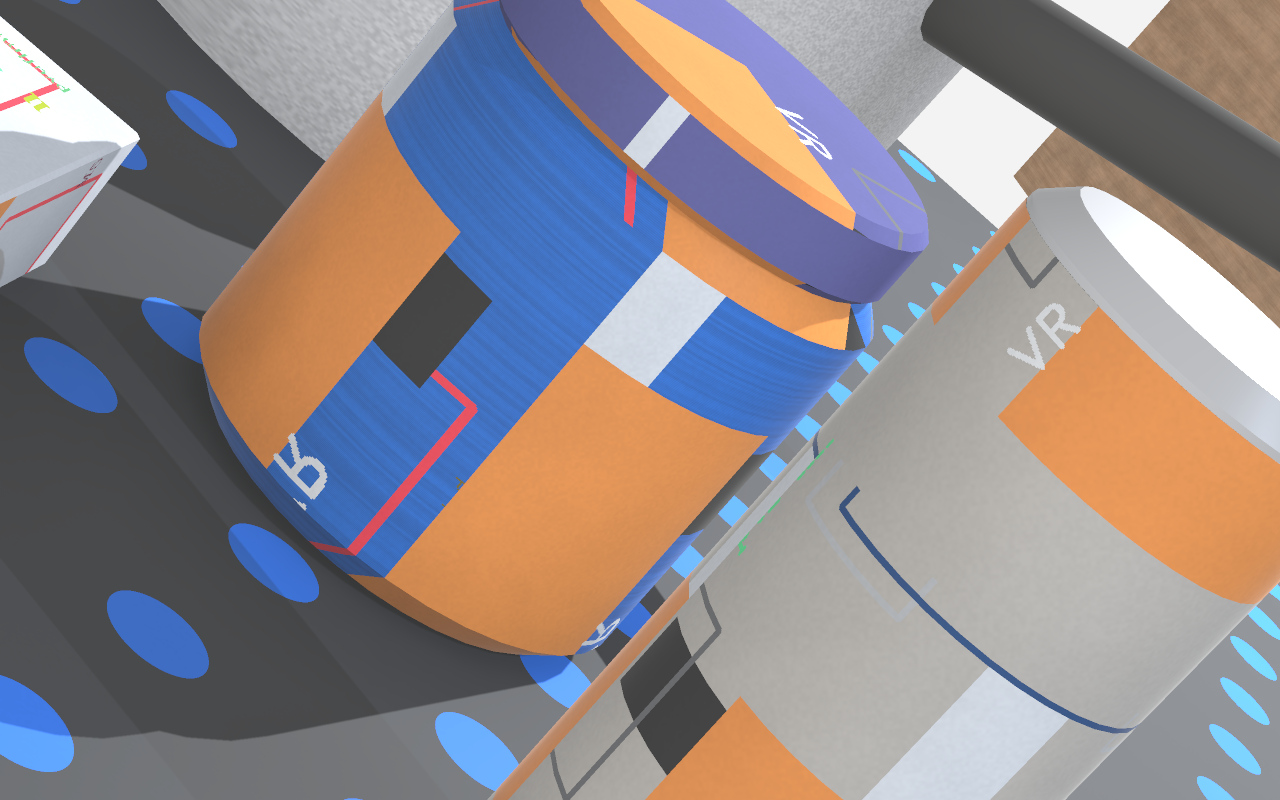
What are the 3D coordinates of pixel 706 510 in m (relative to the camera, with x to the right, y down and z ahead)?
(0.011, 0.018, 0.468)

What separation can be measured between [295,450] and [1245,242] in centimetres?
22.1

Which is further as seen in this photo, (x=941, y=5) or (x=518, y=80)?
(x=941, y=5)

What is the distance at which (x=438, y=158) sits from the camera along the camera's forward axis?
441 mm

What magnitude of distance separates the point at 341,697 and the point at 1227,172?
239 millimetres

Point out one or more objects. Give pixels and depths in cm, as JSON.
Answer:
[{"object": "jar", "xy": [555, 308], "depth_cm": 43.5}]

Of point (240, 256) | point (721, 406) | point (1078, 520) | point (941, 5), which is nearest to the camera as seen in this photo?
point (1078, 520)

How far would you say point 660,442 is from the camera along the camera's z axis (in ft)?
1.47

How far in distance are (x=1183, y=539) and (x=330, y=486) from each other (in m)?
0.16

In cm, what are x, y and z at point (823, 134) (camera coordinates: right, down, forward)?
(3.0, -4.3, 46.8)

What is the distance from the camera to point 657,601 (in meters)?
0.54

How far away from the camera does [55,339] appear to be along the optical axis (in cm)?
45.3

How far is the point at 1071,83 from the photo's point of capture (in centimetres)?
59.6

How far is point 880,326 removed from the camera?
80.7cm

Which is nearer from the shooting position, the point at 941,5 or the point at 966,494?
the point at 966,494

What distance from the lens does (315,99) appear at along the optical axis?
59.9cm

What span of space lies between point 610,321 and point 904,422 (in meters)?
0.10

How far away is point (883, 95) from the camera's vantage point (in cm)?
63.1
